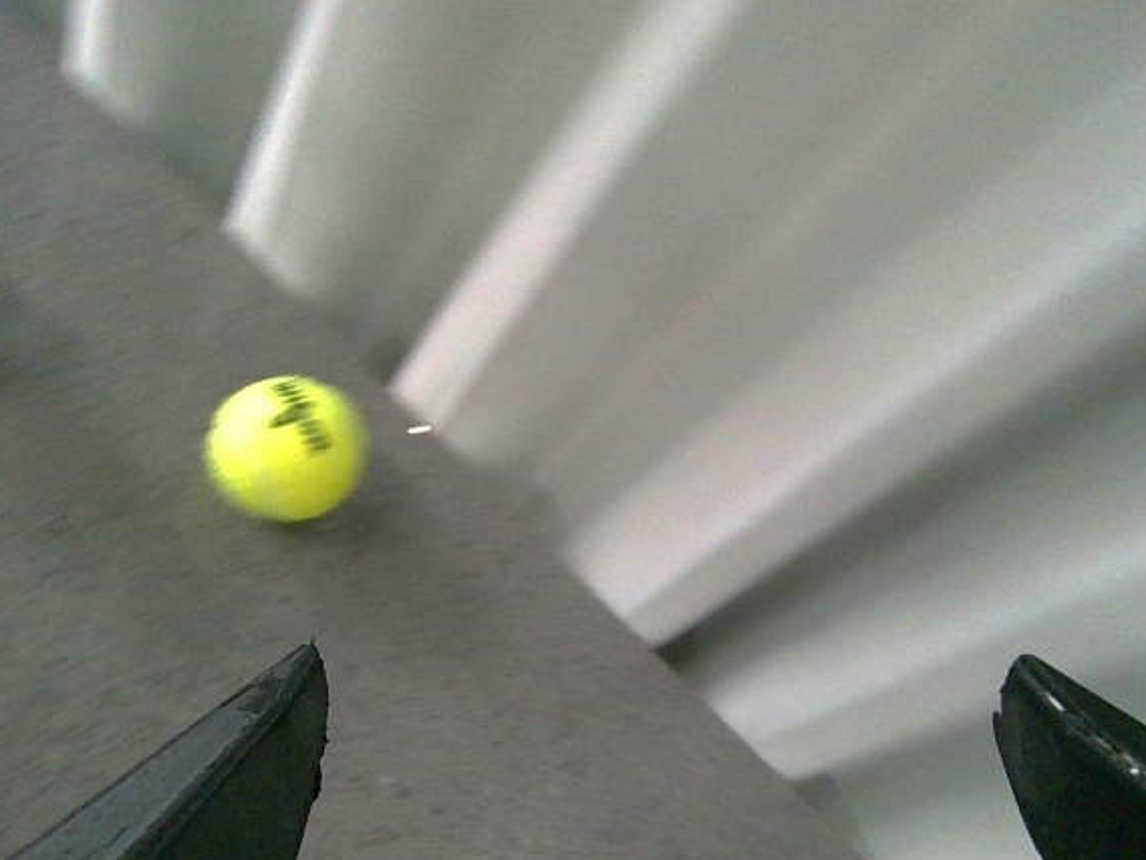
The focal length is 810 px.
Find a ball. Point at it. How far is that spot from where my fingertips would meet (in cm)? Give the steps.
Where the fingertips would meet: pixel (647, 673), depth ≈ 10.0 cm
Ball: pixel (287, 444), depth ≈ 36.1 cm
Ahead = object depth − fingertip depth = 36.1 − 10.0 = 26.1 cm
Right of the fingertips ≈ -14.2 cm
Down from the fingertips ≈ -4.5 cm
Distance = √(ahead² + right² + down²) = √(26.1² + (-14.2)² + (-4.5)²) = 30.1 cm
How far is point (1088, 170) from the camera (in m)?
0.281
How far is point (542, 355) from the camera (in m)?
0.434
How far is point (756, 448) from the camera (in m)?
0.406
